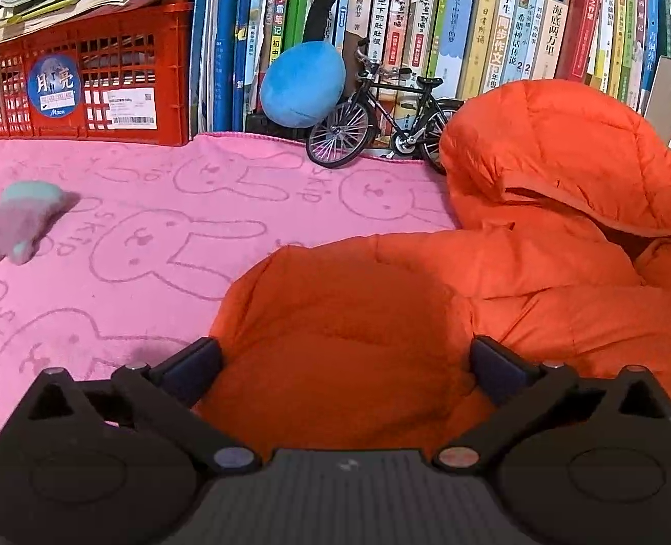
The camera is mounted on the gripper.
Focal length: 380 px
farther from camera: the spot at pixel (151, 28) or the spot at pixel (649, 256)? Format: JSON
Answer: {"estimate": "spot at pixel (151, 28)"}
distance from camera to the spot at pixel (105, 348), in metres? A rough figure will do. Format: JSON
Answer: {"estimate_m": 0.15}
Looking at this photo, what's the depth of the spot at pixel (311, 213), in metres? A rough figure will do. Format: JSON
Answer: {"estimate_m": 0.25}
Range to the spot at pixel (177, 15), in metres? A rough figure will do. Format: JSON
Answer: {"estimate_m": 0.25}
